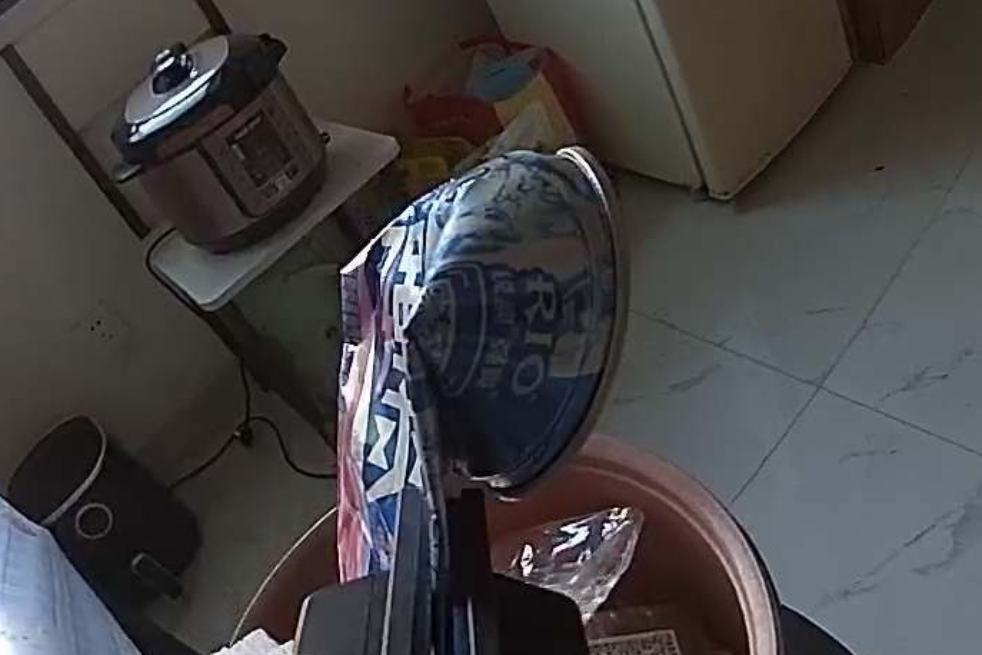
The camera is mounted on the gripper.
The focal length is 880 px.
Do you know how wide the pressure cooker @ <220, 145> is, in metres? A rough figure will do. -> 0.28 metres
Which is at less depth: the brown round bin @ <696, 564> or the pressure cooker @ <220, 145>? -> the brown round bin
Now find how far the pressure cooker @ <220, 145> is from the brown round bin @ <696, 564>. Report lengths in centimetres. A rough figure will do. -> 98 centimetres
